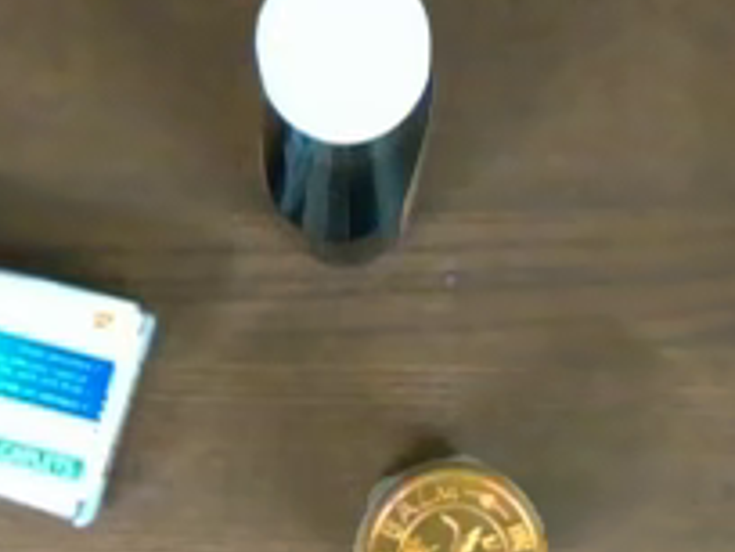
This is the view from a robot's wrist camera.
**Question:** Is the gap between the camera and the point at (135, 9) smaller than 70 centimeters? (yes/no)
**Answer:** yes

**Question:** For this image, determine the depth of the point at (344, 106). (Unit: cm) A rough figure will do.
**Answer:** 20 centimeters

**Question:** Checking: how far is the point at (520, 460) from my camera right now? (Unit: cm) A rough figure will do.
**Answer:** 30 centimeters

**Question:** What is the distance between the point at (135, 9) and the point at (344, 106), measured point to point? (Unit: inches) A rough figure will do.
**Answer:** 5 inches

